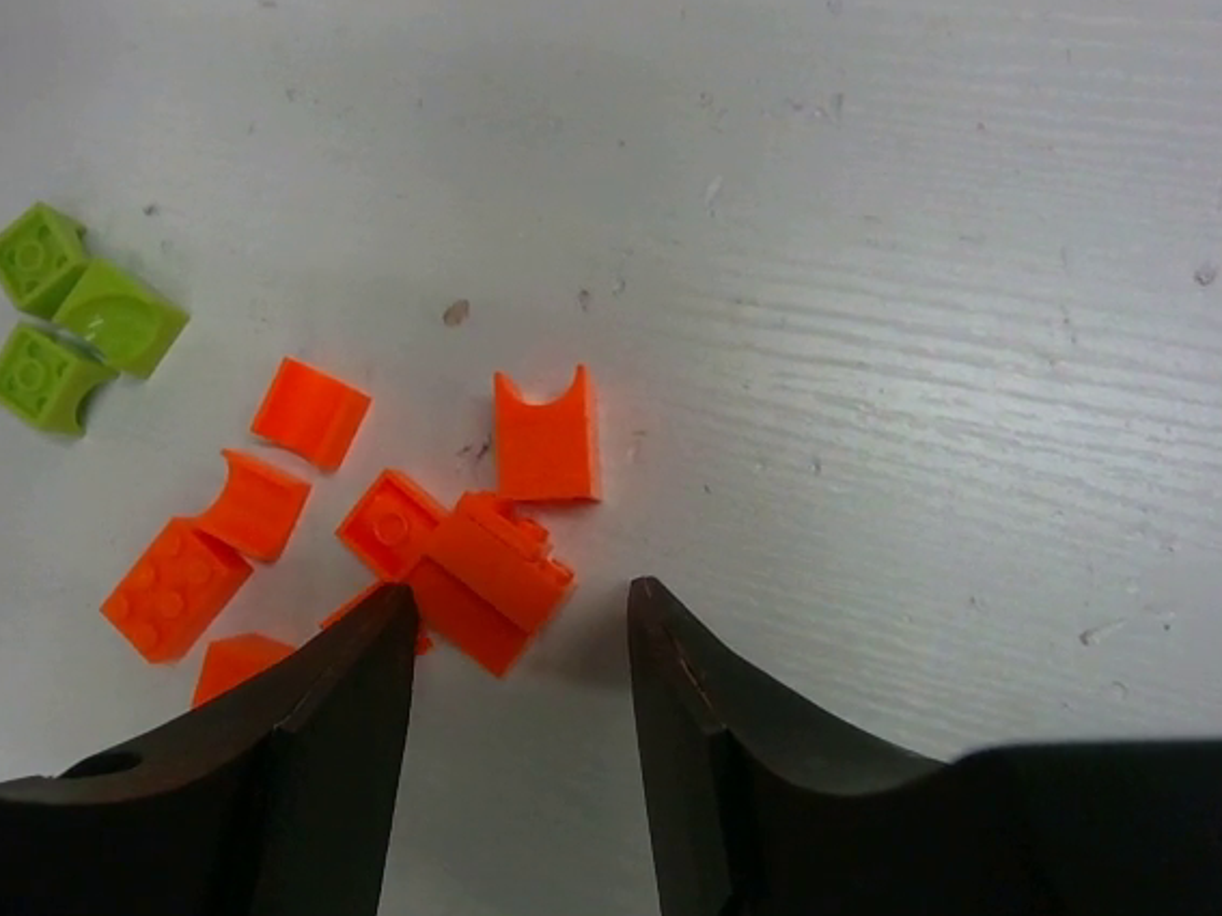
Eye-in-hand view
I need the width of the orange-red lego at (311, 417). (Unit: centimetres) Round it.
I'd say 2cm.

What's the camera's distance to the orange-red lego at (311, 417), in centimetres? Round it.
Its depth is about 16cm.

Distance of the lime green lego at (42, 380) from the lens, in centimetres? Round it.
It's roughly 16cm from the lens.

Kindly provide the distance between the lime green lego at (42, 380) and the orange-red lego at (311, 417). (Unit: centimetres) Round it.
I get 5cm.

